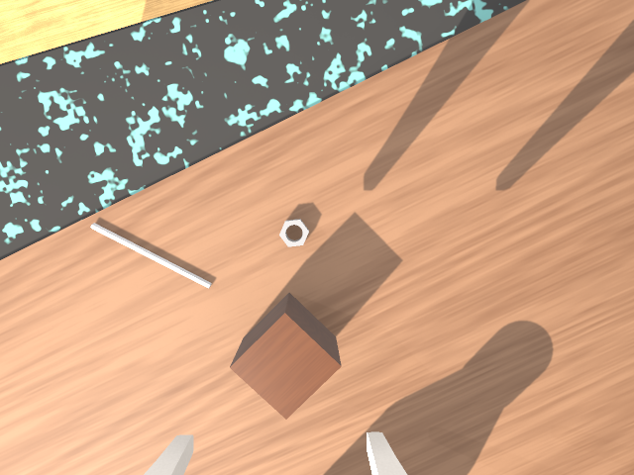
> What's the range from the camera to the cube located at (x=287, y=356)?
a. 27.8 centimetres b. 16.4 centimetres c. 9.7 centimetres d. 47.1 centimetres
b. 16.4 centimetres
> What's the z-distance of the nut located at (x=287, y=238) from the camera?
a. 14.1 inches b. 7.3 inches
b. 7.3 inches
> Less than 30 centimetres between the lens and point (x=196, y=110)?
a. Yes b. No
a. Yes
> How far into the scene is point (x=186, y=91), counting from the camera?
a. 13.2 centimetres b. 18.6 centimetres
b. 18.6 centimetres
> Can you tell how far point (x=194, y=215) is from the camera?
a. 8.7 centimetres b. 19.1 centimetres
b. 19.1 centimetres
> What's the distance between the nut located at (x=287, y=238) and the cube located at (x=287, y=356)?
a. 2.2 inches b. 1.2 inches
a. 2.2 inches
